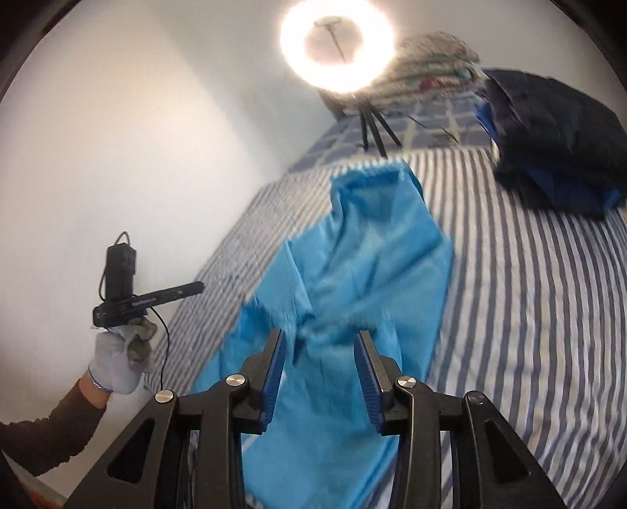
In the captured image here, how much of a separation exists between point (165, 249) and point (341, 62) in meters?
0.631

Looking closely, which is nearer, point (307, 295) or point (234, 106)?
point (307, 295)

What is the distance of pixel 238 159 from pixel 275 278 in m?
0.491

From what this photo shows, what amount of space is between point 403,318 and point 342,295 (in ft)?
0.285

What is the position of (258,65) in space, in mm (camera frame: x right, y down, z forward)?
(-222, -791, 681)

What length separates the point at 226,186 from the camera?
64.8 centimetres

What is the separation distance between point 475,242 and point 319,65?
53.9cm

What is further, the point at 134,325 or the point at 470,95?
the point at 470,95

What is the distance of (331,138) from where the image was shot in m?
0.904

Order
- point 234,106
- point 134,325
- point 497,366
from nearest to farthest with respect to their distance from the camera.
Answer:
1. point 497,366
2. point 134,325
3. point 234,106

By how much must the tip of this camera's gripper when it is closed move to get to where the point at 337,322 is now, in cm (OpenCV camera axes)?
(2.4, 2.6, 14.1)

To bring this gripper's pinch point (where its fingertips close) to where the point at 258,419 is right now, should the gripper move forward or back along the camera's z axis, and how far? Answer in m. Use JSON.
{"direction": "back", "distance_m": 0.066}

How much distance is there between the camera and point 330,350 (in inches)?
9.97

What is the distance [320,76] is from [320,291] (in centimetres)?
52.2

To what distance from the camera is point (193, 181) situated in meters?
0.559

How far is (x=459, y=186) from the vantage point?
35.8 cm

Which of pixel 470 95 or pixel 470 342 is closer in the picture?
pixel 470 342

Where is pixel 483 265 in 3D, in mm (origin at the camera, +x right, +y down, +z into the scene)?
(210, -2, 249)

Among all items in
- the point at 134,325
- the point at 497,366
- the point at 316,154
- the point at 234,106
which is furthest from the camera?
the point at 316,154

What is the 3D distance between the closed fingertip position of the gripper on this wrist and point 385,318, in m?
0.141

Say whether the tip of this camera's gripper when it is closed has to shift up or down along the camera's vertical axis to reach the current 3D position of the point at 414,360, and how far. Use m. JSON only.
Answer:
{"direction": "down", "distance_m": 0.055}

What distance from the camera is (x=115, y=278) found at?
21.3 cm

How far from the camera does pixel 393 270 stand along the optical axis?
0.958 ft

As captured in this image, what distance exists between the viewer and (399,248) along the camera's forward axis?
30.5 centimetres

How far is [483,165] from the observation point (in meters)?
0.363

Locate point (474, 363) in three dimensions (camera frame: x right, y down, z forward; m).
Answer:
(0.158, 0.096, 0.188)

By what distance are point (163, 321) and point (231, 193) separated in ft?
1.345
